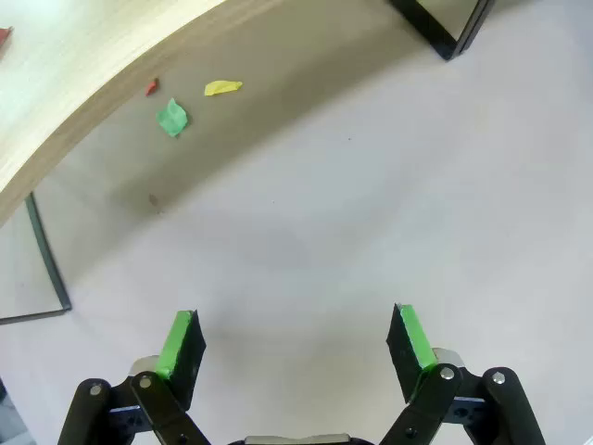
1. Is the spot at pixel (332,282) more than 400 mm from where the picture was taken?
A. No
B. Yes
A
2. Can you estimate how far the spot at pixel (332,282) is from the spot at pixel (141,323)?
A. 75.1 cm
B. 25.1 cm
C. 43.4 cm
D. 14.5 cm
D
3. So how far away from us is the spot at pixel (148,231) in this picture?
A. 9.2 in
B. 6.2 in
A
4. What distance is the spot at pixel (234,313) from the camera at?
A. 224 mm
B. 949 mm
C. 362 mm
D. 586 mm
A
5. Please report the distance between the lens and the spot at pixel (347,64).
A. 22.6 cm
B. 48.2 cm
A
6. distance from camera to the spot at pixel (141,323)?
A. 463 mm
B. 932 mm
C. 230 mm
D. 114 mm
C
